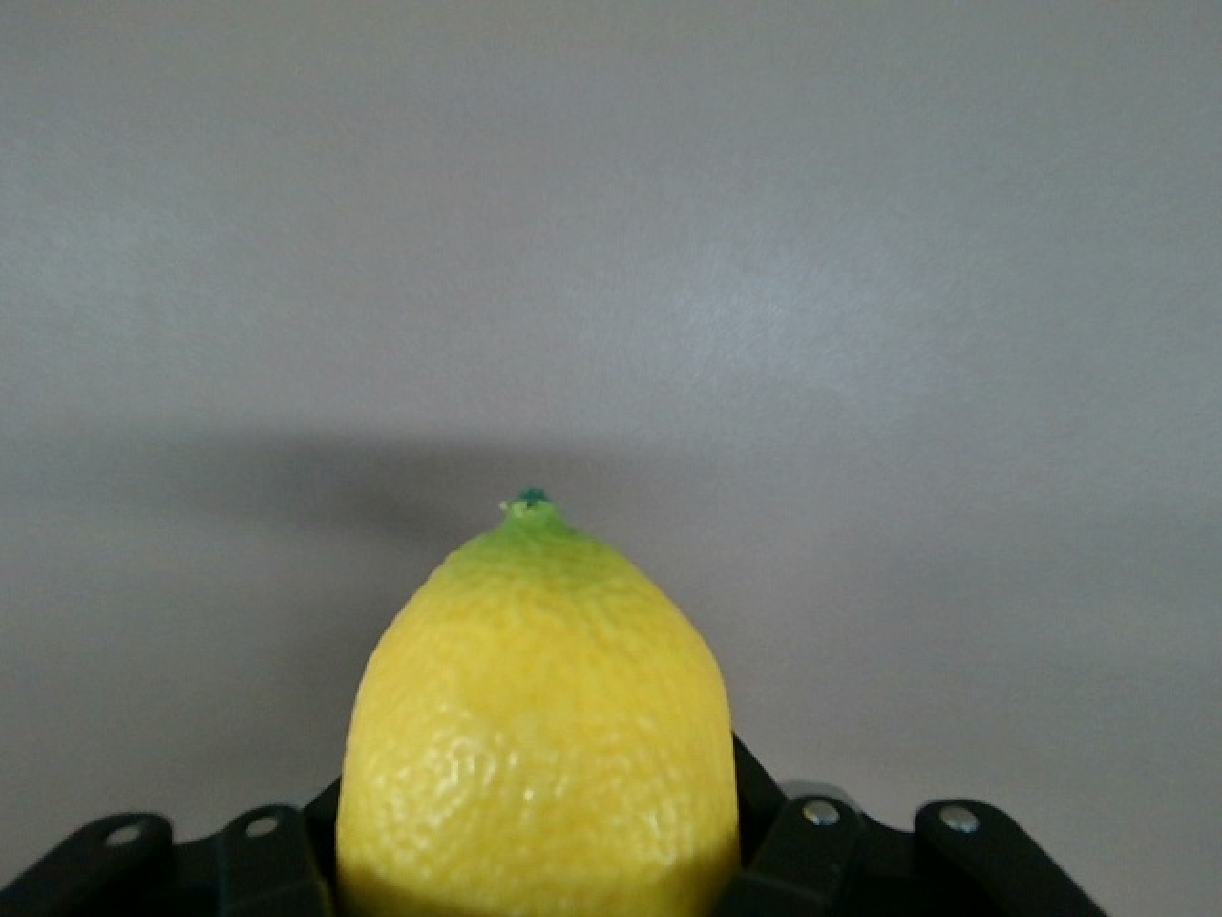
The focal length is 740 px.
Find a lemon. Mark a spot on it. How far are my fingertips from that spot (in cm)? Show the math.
Where the fingertips would meet: at (567, 730), depth ≈ 16.4 cm
Lemon: at (541, 753), depth ≈ 8.8 cm
Forward = object depth − fingertip depth = 8.8 − 16.4 = -7.6 cm
Right of the fingertips ≈ 0.2 cm
Down from the fingertips ≈ -2.5 cm
Straight-line distance = √(forward² + right² + down²) = √((-7.6)² + 0.2² + (-2.5)²) = 8.0 cm
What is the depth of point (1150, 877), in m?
0.274
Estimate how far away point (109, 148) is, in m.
0.249
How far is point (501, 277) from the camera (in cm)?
25.4
